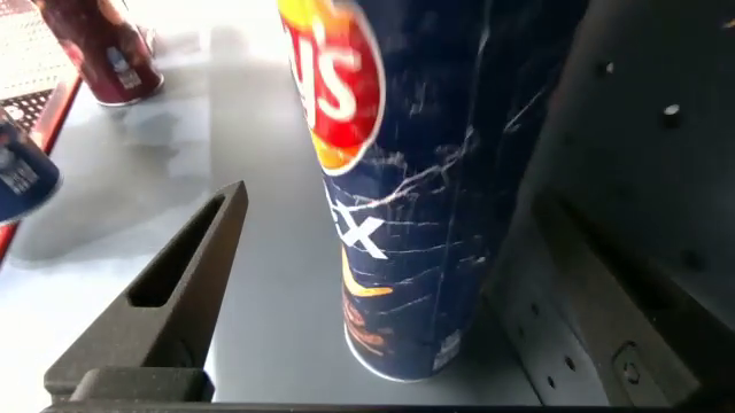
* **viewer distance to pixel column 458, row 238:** 10.3 cm
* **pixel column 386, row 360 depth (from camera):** 17.0 cm
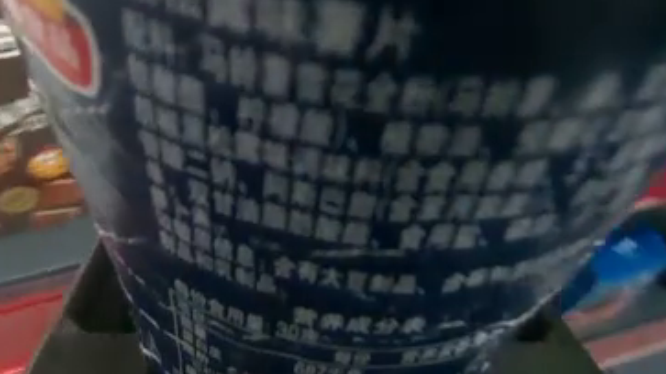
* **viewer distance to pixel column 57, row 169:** 25.1 cm
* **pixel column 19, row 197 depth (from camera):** 25.2 cm
